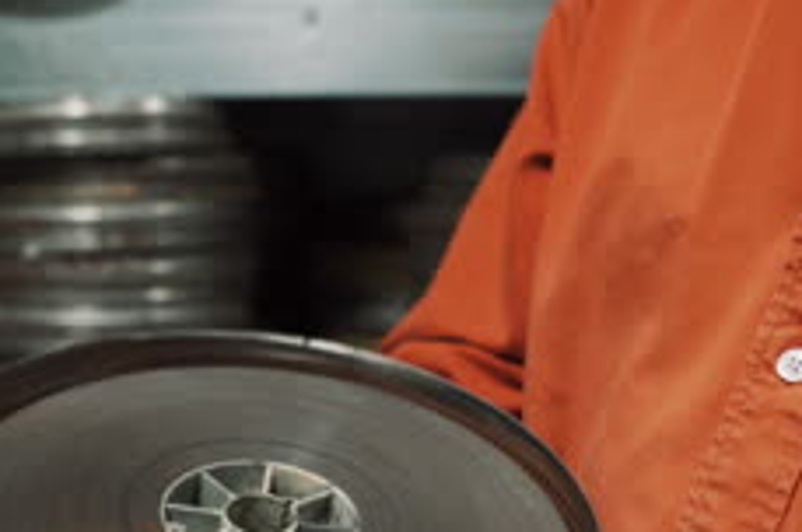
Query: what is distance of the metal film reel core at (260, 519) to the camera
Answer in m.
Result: 0.440 meters
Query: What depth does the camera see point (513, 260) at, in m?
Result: 0.512 meters
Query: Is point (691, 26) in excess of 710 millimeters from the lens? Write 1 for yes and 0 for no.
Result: 0
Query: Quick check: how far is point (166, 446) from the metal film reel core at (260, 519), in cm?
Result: 4.4 centimeters
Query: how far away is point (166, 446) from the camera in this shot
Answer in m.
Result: 0.437 meters
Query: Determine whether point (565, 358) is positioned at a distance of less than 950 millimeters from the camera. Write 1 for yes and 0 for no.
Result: 1
